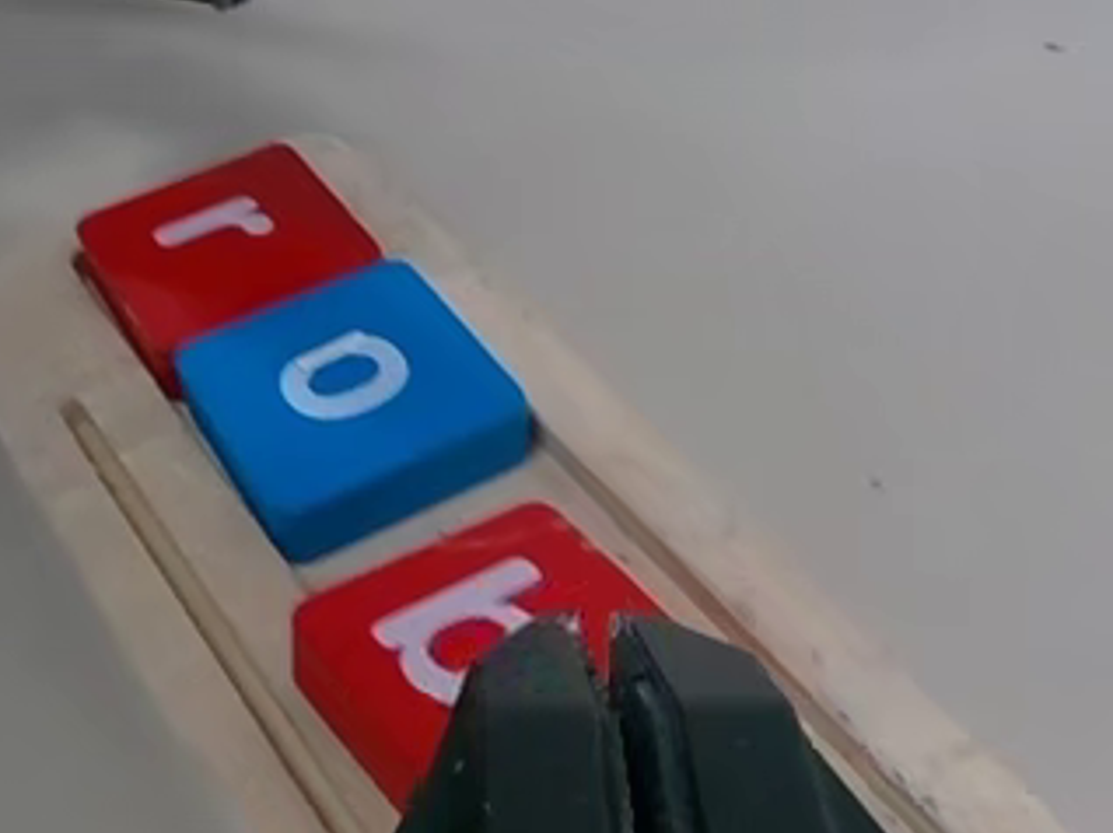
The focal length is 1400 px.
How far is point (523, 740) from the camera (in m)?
0.077
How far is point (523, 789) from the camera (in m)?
0.074
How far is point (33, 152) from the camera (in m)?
0.207
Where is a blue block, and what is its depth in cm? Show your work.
Position in the image: (355, 404)
Endpoints: (226, 462), (481, 345)
Size in the image = sqrt((481 - 226)^2 + (462 - 345)^2) = 281 px
Physical size ≈ 3.2 cm
Distance = focal length * physical size / size in the image = 1400 * 3.2 / 281 = 15.9 cm
